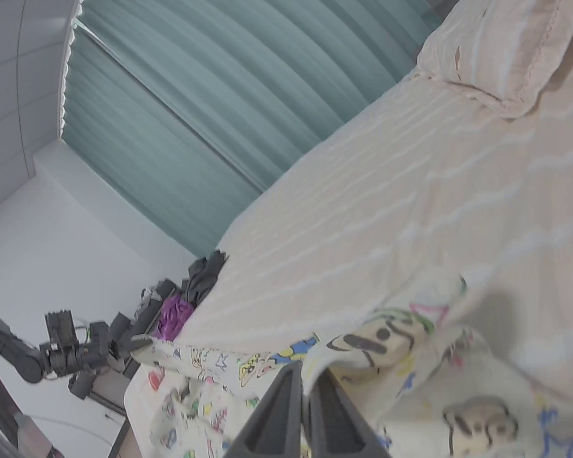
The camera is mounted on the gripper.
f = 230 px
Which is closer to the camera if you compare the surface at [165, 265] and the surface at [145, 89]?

the surface at [145, 89]

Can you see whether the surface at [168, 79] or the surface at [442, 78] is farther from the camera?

the surface at [168, 79]

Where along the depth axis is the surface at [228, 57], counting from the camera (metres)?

1.31 meters

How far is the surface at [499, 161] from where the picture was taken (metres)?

0.19 meters

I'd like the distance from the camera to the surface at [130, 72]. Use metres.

1.52 meters

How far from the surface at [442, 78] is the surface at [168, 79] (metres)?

1.82 meters

